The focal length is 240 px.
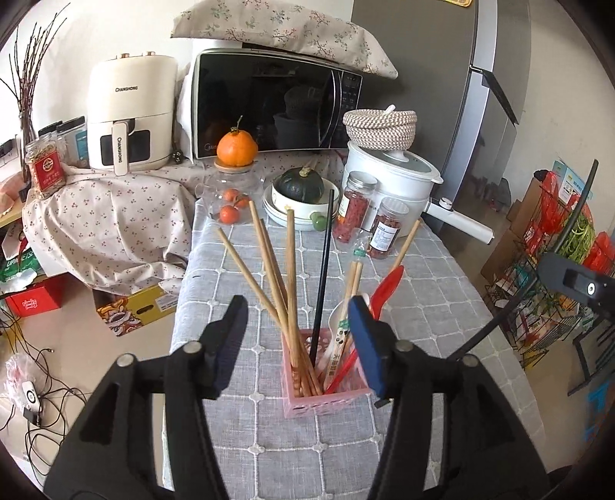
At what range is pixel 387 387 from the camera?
0.062 meters

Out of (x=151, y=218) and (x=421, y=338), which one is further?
(x=151, y=218)

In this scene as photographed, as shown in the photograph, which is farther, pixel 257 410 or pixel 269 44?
pixel 269 44

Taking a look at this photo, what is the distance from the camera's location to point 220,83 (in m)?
0.389

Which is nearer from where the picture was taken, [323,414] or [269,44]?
[323,414]

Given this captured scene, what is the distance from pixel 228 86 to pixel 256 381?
529mm

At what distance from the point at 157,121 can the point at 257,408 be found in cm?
58.0

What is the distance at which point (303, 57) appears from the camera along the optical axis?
435 mm

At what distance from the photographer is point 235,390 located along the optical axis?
23.9 centimetres

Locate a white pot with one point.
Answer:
(392, 173)

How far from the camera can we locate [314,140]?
2.011ft

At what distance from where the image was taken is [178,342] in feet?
0.916

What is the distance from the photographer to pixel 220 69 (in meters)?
0.369

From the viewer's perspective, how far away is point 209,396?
2.48 inches

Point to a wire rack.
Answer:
[537,315]

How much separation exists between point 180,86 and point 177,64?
0.066m

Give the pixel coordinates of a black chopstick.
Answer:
(322,277)

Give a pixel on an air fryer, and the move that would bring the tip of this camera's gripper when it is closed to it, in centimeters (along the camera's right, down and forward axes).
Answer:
(130, 112), offset (-35.7, -31.4, 22.6)

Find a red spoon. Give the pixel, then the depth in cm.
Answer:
(386, 287), 18.7 cm

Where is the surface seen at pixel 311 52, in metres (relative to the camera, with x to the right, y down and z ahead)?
(0.035, -0.440, 0.421)

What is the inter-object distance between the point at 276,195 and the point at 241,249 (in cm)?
13.5

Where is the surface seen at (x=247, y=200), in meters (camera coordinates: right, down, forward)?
(-0.114, -0.096, 0.536)

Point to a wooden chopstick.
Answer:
(291,269)
